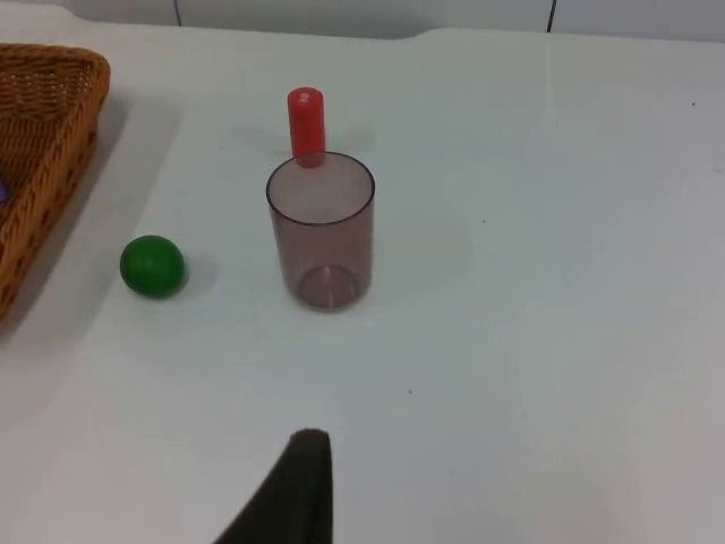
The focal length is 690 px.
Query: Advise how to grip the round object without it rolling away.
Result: Close gently around its middle.
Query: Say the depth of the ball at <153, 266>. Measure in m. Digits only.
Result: 0.481
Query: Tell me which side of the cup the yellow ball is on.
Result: The ball is green, not yellow, and it is to the left of the cup.
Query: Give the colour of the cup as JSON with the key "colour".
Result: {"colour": "translucent greyish brown"}
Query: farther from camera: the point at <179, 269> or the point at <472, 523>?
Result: point at <179, 269>
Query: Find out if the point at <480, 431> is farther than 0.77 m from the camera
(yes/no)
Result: no
